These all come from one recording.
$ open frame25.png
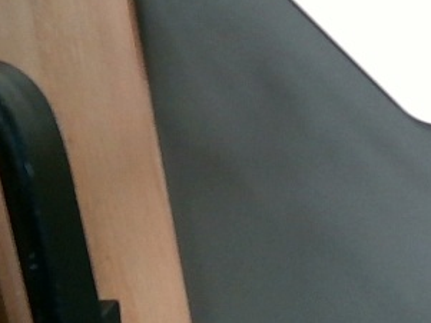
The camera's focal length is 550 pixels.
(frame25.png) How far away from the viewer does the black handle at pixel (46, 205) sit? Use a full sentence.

The range from the camera to the black handle at pixel (46, 205) is 11.6 centimeters.

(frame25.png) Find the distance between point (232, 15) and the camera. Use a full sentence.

The estimated depth of point (232, 15) from the camera is 37.1 centimeters.

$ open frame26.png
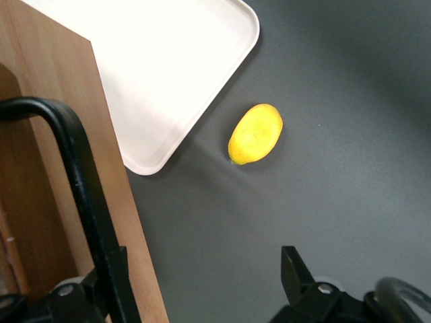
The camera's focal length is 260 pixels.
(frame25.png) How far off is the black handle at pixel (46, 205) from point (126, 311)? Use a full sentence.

Measured point to point, point (126, 311) and the black handle at pixel (46, 205) are 10.9 centimeters apart.

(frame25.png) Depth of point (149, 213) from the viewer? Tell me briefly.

The distance between the lens and point (149, 213) is 24.6 centimeters.

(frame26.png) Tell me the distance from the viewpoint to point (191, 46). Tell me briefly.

The distance between the lens and point (191, 46) is 34.7 centimeters.

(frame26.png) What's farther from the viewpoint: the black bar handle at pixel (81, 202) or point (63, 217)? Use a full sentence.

Comparing how far the black bar handle at pixel (81, 202) and point (63, 217) are from the camera, the farther is point (63, 217).

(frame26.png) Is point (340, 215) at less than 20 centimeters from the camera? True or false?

false

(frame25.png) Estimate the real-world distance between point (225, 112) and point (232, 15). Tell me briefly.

The distance from point (225, 112) to point (232, 15) is 6.8 centimeters.

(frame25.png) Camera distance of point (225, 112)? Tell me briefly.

In camera coordinates, point (225, 112) has a depth of 39.1 centimeters.

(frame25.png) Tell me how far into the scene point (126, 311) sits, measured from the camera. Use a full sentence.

By my estimate, point (126, 311) is 21.5 centimeters from the camera.

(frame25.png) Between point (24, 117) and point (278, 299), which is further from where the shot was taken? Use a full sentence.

Given point (278, 299) and point (24, 117), the farther one from the lens is point (278, 299).

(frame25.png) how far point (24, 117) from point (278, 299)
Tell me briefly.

The distance from point (24, 117) to point (278, 299) is 33.0 centimeters.

